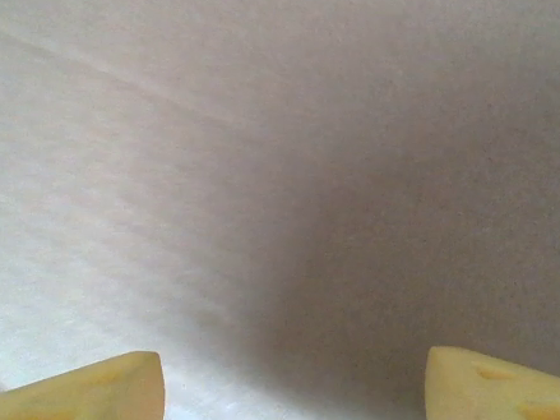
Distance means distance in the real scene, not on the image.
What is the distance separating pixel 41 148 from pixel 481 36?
0.120 metres

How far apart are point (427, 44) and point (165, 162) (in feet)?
0.236

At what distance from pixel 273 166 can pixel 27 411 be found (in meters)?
0.074

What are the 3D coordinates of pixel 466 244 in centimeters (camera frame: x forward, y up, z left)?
(11.3, -0.8, -4.2)

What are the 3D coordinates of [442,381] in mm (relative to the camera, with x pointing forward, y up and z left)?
(84, -28, -27)

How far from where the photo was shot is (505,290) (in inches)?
4.34

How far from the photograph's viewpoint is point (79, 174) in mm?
138

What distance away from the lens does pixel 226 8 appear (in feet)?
0.427

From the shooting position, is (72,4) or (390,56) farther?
(72,4)

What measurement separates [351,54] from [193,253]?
6.3 cm

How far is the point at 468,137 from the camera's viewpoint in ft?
0.373

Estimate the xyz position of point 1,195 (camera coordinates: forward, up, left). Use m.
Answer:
(0.144, 0.004, 0.080)

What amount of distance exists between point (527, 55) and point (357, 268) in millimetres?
62

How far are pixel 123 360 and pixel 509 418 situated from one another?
0.060m

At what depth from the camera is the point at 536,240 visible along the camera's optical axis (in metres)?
0.109

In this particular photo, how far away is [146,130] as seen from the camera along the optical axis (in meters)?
0.134

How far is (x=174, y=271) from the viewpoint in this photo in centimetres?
13.0

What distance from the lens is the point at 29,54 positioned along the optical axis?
0.474 ft

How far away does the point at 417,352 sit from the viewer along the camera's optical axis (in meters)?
0.114

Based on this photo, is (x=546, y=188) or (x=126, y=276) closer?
(x=546, y=188)
